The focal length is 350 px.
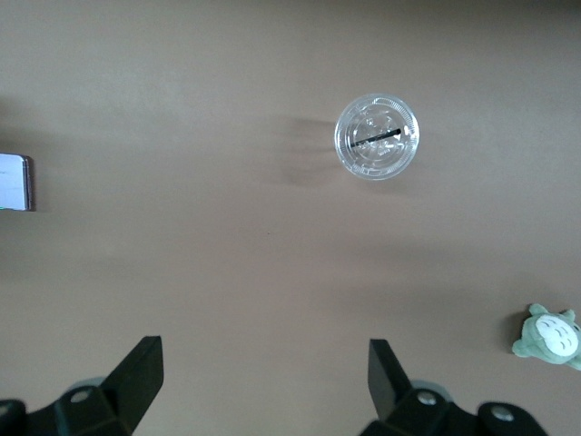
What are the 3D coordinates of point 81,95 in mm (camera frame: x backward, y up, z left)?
(-531, 189, 323)

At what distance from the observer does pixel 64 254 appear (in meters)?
0.571

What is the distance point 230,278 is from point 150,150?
0.784 ft

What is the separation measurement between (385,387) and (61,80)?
2.034 feet

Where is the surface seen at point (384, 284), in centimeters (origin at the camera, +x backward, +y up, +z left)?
(-58.2, -10.8, -15.2)

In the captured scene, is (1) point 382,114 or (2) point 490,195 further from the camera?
(2) point 490,195

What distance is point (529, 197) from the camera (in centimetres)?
55.9

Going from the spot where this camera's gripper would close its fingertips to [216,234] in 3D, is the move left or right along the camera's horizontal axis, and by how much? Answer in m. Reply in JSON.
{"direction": "left", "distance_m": 0.112}

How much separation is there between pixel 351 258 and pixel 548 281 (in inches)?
13.16

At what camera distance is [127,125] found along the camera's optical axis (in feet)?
1.767

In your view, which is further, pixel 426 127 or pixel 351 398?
pixel 351 398

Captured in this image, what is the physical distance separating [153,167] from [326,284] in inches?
13.14

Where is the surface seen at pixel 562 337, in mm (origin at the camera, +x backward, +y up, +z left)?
(-535, -182, -415)

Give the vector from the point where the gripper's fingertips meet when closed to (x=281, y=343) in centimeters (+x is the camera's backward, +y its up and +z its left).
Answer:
(-43.4, -15.2, 0.8)

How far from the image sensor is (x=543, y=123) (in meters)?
0.540

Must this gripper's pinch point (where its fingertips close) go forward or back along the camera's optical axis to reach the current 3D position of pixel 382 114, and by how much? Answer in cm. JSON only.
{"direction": "forward", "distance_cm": 24.6}

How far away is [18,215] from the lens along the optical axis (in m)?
0.560

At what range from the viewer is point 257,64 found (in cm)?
52.5

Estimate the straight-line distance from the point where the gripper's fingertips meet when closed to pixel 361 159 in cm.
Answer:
30.5

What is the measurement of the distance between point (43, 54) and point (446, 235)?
682 millimetres

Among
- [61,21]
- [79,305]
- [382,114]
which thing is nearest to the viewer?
[382,114]

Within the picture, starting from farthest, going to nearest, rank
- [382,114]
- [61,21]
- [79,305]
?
[79,305], [61,21], [382,114]

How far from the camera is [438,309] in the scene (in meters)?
0.589

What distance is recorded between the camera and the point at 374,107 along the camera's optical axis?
1.337ft

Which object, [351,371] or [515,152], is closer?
[515,152]

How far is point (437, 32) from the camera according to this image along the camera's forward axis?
20.39 inches

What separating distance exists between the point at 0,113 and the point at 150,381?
60.3 cm
